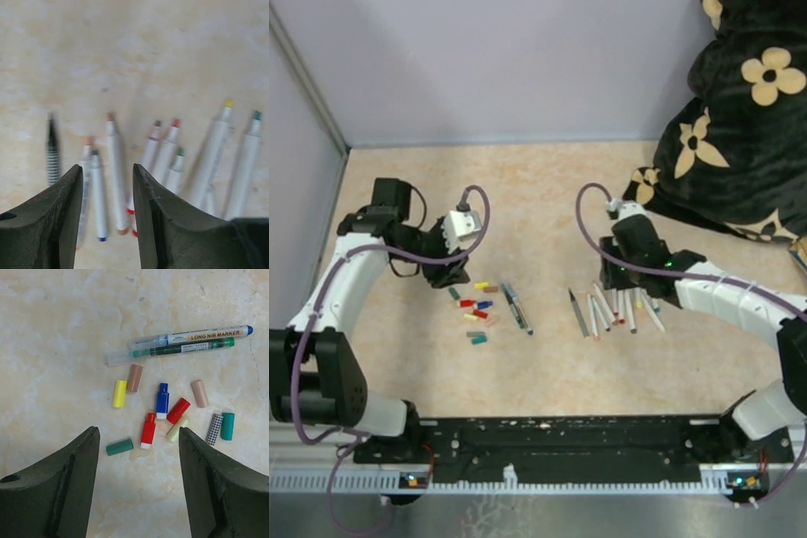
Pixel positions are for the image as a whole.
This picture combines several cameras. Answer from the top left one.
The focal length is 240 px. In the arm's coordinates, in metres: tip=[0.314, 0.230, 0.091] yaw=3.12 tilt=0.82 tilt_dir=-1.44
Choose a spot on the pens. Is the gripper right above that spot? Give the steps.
Pens: at (168, 159)
Where the gripper would land: (122, 154)
Error right in the image ≈ 0.041 m
Error up in the image ≈ -0.004 m
Image right, in the arm's axes = (cos(yaw), sin(yaw)) = (cos(3.12), sin(3.12)) = (-1.000, 0.022)
Image up, in the arm's axes = (-sin(yaw), cos(yaw)) = (-0.022, -1.000)
Move = error right × image right + error up × image up = 0.041 × (-1.000, 0.022) + (-0.004) × (-0.022, -1.000) = (-0.041, 0.005) m
New position = tip + move = (0.314, 0.230) + (-0.041, 0.005) = (0.273, 0.235) m
Distance to move = √((-0.041)² + 0.005²) = 0.041 m
Lined up (within 0.02 m)? 0.041 ≥ 0.02, so no
